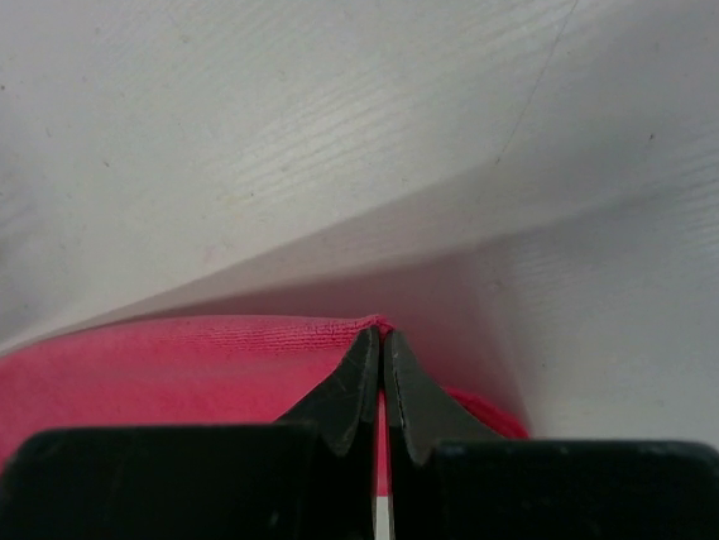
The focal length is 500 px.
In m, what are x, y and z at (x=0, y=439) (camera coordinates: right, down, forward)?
(-0.262, 0.124, 0.372)

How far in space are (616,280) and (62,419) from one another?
0.341 meters

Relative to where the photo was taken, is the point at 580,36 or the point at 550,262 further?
the point at 550,262

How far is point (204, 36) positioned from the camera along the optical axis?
20.8cm

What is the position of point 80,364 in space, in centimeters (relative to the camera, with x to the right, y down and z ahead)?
(-16.2, 5.5, 29.5)

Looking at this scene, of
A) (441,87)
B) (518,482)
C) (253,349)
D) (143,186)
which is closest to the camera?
(518,482)

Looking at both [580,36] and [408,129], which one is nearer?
[580,36]

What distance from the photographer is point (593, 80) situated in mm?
151

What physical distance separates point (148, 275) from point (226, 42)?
0.143 meters

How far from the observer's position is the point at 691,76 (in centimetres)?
13.9

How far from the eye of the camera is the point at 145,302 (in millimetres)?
300

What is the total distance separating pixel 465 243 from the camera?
0.193 metres

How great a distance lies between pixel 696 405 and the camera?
0.582 ft

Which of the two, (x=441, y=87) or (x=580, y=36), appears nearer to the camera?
(x=580, y=36)

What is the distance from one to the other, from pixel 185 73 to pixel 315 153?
0.227 feet

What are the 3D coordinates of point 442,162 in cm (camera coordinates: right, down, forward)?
(3.1, -4.0, 18.4)

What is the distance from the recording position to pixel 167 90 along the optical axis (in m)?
0.227

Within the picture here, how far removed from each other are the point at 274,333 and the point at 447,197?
0.091 m

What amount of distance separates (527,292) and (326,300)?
0.094 metres

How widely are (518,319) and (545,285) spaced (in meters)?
0.019

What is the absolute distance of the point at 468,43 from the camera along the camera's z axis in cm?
16.3

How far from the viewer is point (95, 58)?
0.239m

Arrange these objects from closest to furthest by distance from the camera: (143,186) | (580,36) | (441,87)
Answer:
(580,36)
(441,87)
(143,186)
